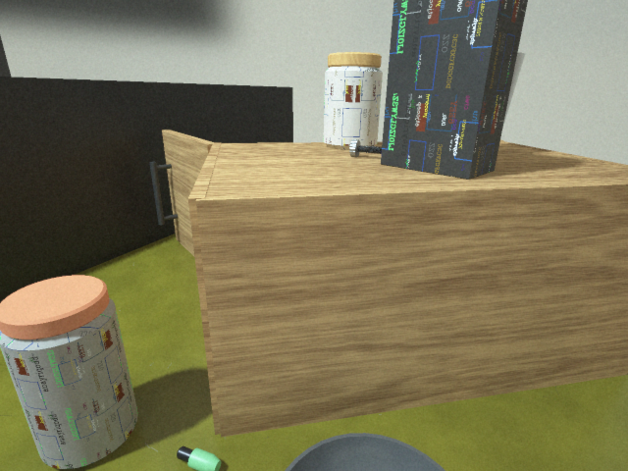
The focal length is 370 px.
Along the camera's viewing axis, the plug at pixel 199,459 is 11.3 in out.
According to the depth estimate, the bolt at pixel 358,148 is 16.0 in from the camera.
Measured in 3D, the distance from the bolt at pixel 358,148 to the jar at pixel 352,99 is 2.9 in.
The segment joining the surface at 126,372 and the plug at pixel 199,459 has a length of 3.7 in.
